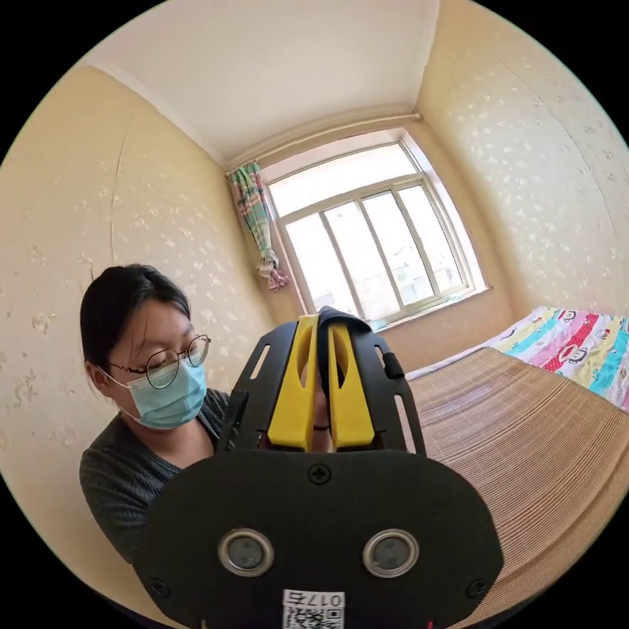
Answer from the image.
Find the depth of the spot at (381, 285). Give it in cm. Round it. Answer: roughly 187 centimetres
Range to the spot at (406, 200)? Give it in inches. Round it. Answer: roughly 71 inches
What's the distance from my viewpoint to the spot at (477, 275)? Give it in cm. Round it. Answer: roughly 156 centimetres
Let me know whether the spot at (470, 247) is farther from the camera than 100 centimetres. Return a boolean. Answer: true
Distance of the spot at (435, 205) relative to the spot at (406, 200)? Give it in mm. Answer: roughly 319 millimetres
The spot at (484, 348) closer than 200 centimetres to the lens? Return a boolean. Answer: true
